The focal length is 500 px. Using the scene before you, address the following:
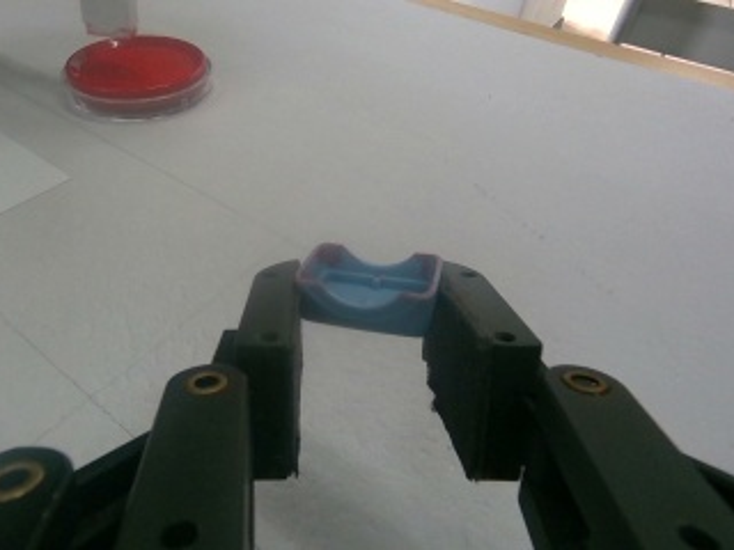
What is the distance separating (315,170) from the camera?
0.234 meters

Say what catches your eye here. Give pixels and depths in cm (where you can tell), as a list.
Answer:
- small blue cap (370,287)
- red dish (138,72): 26.0 cm

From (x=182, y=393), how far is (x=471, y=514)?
0.324 feet

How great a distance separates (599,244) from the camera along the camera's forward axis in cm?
22.0

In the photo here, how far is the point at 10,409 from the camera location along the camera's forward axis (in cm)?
13.4

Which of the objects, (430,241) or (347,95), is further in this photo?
(347,95)

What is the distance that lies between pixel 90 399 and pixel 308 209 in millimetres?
113

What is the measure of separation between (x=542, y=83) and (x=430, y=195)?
153 mm

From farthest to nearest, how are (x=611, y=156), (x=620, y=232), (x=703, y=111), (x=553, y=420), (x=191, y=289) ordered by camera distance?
(x=703, y=111)
(x=611, y=156)
(x=620, y=232)
(x=191, y=289)
(x=553, y=420)

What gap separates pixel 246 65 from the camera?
306 millimetres

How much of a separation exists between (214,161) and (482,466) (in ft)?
0.640

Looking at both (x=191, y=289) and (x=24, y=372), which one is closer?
(x=24, y=372)

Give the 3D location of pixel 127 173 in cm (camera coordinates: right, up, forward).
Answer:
(-10.9, 4.7, 21.7)

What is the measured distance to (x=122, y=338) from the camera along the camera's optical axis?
0.512 ft

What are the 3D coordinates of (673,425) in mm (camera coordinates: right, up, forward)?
(93, -46, 161)

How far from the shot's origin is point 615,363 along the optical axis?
6.90 inches

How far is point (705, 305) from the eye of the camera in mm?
201

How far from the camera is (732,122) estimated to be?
12.36 inches
